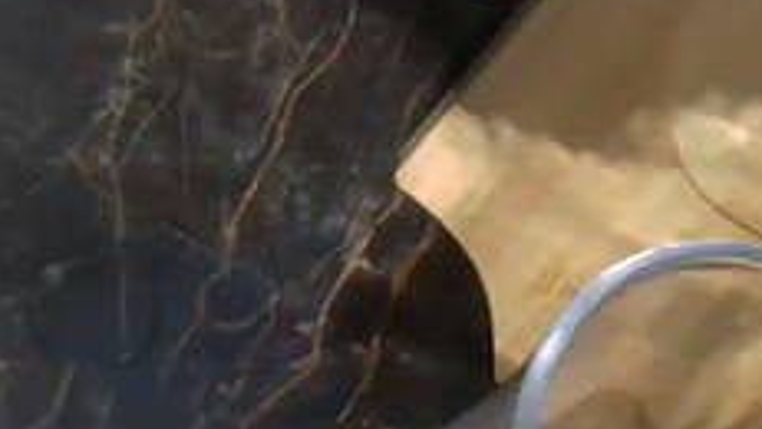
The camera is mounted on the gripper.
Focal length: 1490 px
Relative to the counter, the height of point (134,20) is 0.000 meters.
